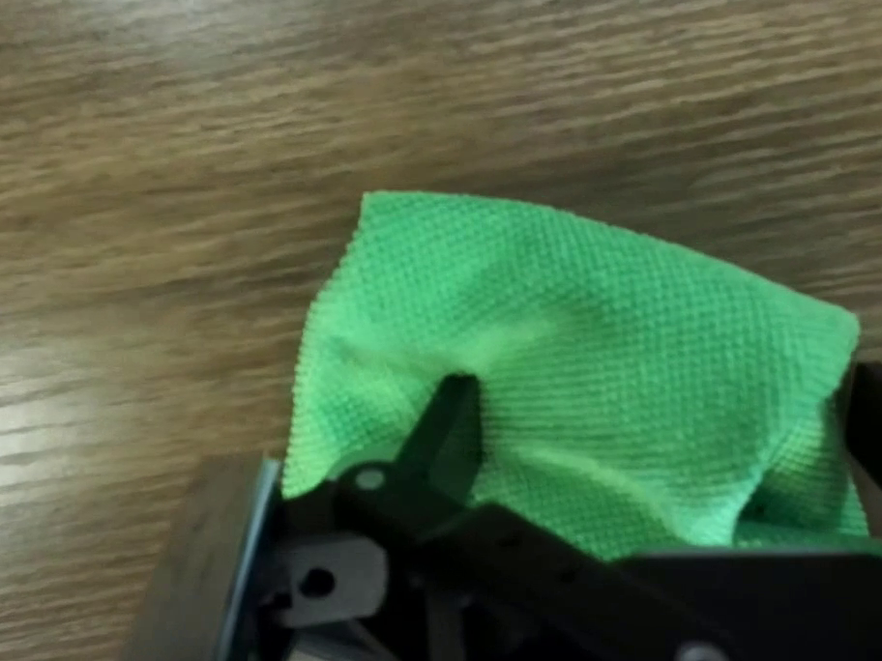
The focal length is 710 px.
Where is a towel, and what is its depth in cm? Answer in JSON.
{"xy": [655, 362], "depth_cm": 13.7}
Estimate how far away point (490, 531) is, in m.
0.093
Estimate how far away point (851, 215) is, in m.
0.156
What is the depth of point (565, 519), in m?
0.144
